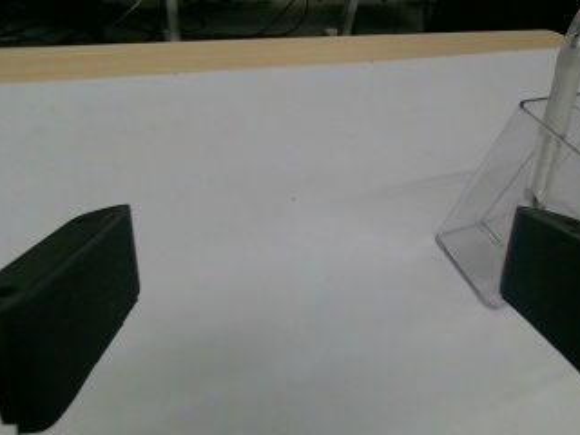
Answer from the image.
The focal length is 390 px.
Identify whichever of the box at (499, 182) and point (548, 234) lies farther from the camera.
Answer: the box at (499, 182)
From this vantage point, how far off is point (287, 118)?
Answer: 0.324 m
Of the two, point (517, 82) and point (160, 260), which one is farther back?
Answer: point (517, 82)
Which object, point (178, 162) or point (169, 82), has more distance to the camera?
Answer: point (169, 82)
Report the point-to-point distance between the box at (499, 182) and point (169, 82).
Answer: 0.267 m
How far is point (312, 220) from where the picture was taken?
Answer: 0.257 m
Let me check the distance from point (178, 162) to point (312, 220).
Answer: 0.103 m
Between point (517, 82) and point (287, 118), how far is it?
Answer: 0.276 m
